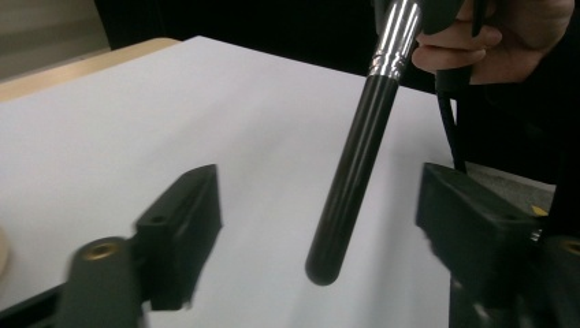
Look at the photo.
Of the surface at (345, 268) and the surface at (12, 133), the one sitting further away is the surface at (12, 133).
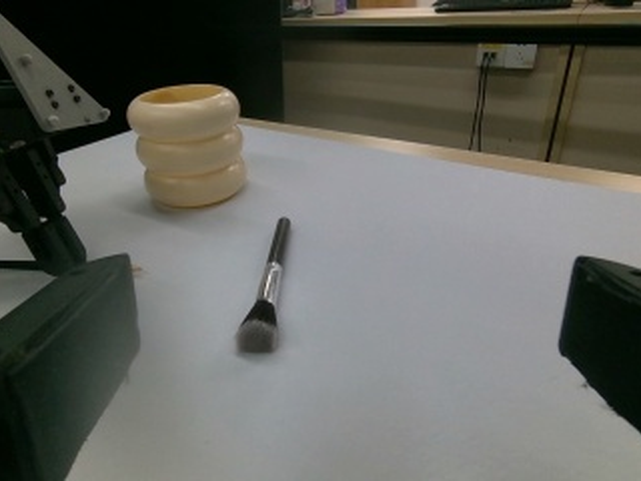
Of the surface at (71, 191) and the surface at (309, 117), the one sitting further away is the surface at (309, 117).
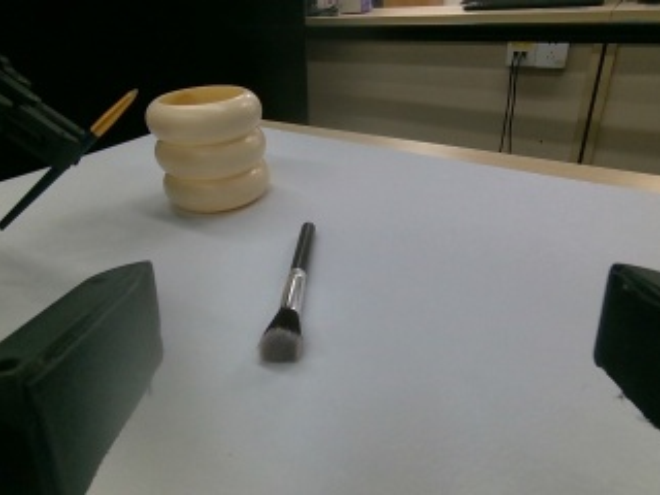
Of the surface at (549, 60) and the surface at (407, 287), the one sitting further away is the surface at (549, 60).
